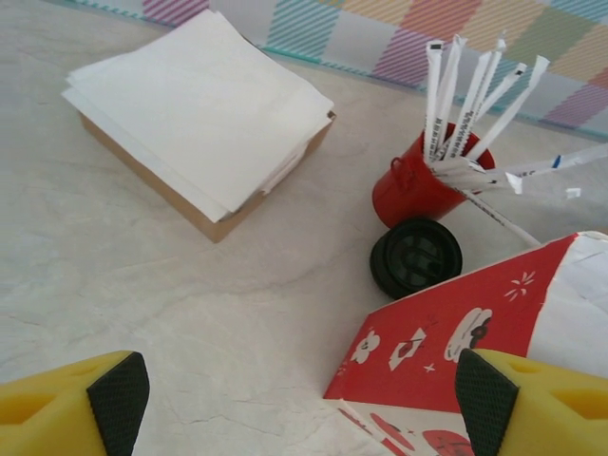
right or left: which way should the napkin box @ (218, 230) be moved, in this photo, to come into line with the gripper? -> Right
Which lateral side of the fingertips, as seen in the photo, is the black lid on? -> Right
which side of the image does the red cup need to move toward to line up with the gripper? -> Left
